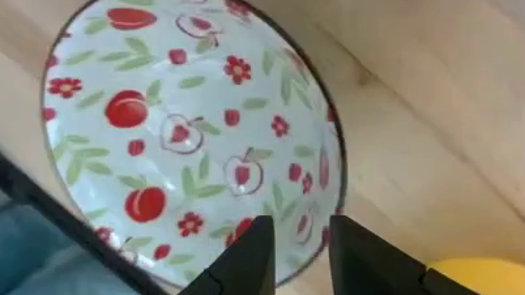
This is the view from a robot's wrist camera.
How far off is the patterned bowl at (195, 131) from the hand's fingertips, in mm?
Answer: I'd put it at 108 mm.
